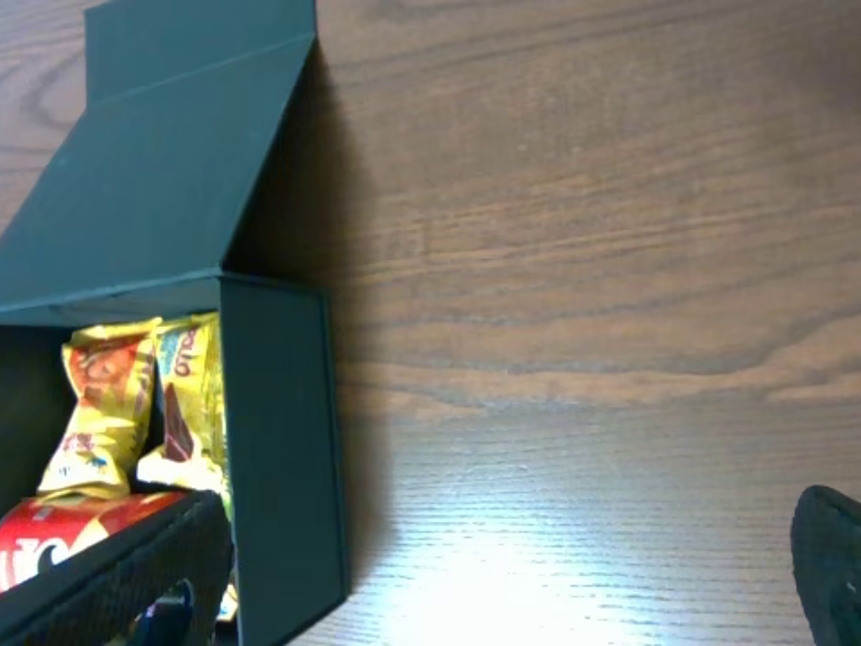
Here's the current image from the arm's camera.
1. Relative to the small red can at column 51, row 528, does the gripper go away from or toward it when sliding slightly right in the camera's view?
away from
2. Scanning this photo from top to bottom, which of the small red can at column 51, row 528 or the yellow Apollo packet at column 106, row 352 do you reach last?
the small red can
3. Would pulling the small red can at column 51, row 528 to the left bring it closer to the centre of the photo?
no
